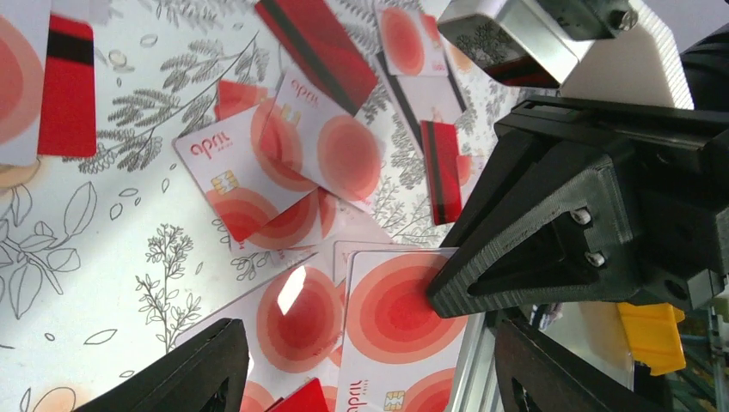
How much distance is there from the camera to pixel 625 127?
12.8cm

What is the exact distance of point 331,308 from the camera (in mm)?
212

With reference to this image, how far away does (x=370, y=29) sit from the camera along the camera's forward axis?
0.872 feet

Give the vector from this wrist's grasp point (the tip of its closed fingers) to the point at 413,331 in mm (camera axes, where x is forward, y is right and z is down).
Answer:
(58, 18, 18)

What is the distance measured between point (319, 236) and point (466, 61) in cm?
25.7

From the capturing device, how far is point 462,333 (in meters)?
0.162

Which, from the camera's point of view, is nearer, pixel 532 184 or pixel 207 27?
pixel 532 184

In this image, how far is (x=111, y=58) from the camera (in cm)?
14.8

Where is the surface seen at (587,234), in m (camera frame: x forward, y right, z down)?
(0.132, 0.079, 0.011)

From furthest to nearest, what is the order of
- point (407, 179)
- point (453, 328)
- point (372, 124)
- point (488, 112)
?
point (488, 112) > point (407, 179) > point (372, 124) > point (453, 328)

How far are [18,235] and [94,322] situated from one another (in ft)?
0.128

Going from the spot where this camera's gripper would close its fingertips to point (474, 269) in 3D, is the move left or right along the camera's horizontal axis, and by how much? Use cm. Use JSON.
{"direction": "right", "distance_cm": 3.9}

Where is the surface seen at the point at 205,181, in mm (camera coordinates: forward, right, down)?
(170, -73, -11)

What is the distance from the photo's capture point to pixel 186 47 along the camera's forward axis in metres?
0.171

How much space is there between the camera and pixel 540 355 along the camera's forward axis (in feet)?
0.236

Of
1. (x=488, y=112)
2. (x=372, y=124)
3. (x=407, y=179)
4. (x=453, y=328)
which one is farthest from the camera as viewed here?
(x=488, y=112)

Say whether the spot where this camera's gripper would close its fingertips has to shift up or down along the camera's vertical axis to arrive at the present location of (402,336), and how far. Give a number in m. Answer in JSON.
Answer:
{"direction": "down", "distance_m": 0.019}

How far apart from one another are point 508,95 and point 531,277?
1.120ft

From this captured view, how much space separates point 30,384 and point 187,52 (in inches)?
5.57

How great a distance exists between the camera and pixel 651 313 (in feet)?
2.067

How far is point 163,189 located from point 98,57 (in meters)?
0.057

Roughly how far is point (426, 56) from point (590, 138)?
221mm

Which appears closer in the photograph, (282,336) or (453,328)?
(453,328)

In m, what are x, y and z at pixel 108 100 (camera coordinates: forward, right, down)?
(0.146, -0.102, -0.041)

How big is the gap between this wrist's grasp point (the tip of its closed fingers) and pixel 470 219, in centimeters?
7.1

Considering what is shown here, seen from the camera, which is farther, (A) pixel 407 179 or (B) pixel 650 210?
(A) pixel 407 179

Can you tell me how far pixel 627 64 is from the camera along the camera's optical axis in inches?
4.74
